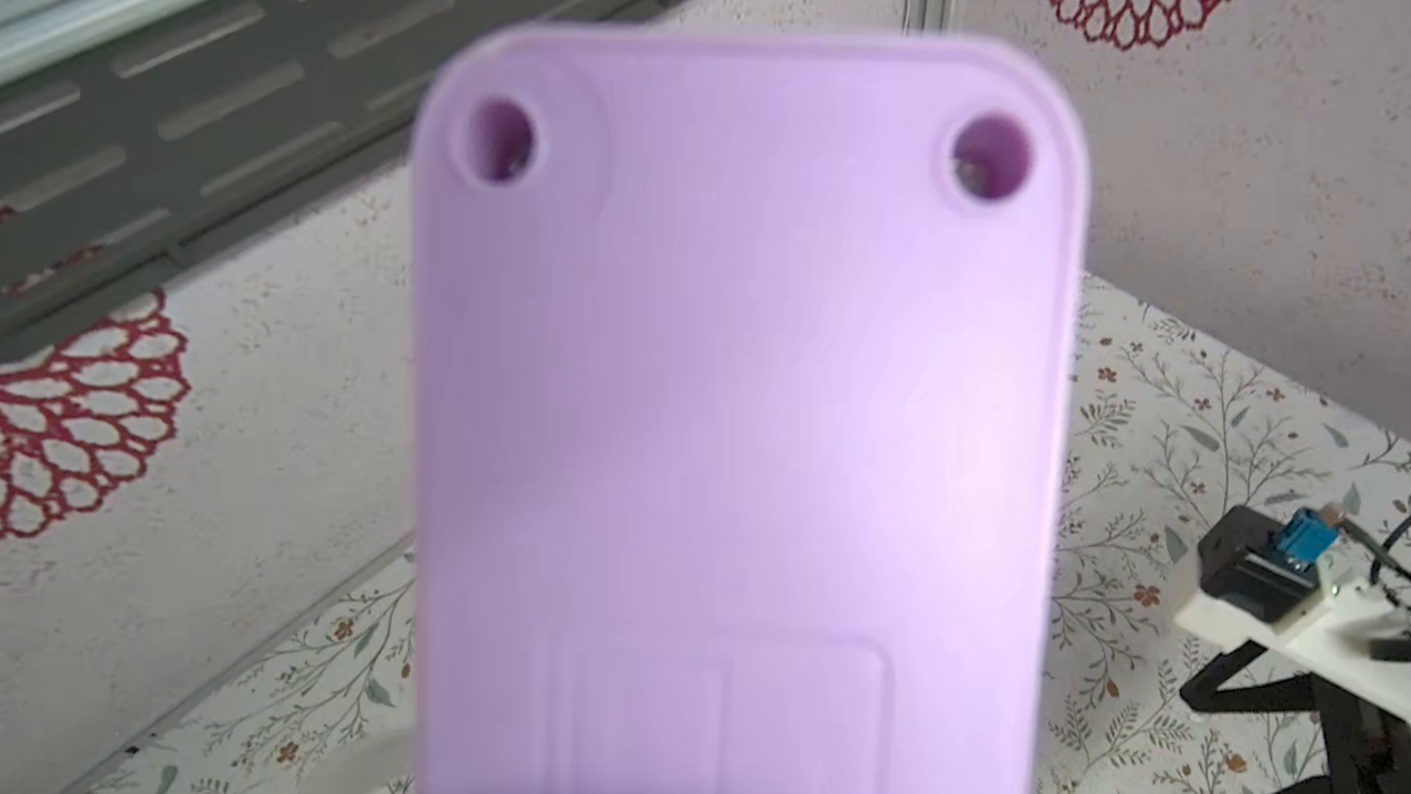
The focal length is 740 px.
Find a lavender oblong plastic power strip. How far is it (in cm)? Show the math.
Pixel: (746, 340)
Opposite edges: (418, 491), (1055, 508)
Size in pixels = √((1055 - 418)² + (508 - 491)²) = 637 px
Real size ≈ 5.2 cm
Distance from the camera = focal length · real size / size in pixels = 740 · 5.2 / 637 = 6.0 cm
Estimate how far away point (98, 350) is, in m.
0.416
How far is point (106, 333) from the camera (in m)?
0.414
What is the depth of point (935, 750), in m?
0.062
